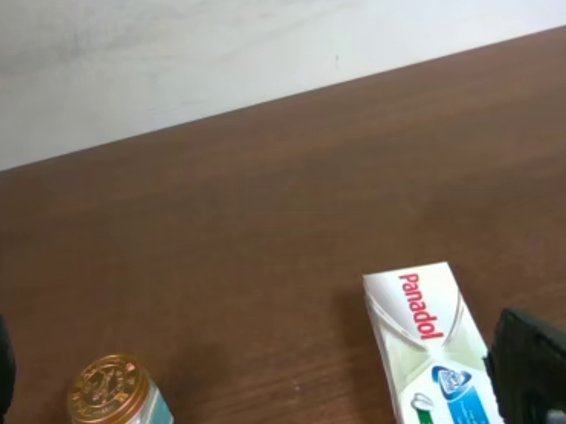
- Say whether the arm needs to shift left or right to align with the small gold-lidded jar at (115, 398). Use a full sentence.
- Measured against the claw, the small gold-lidded jar at (115, 398) lies left.
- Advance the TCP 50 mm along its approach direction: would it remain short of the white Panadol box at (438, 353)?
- yes
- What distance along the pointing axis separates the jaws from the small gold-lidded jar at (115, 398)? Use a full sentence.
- The axial distance from the jaws to the small gold-lidded jar at (115, 398) is 9.0 cm.
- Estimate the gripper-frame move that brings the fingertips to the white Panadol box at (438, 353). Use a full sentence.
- The fingertips will meet the white Panadol box at (438, 353) after a gripper-frame move of 9.0 cm to the right, 11.8 cm down and 10.6 cm forward.
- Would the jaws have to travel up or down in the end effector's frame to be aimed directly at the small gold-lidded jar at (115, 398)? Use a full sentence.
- For pointing at the small gold-lidded jar at (115, 398), the required vertical shift in the end effector's frame is down.
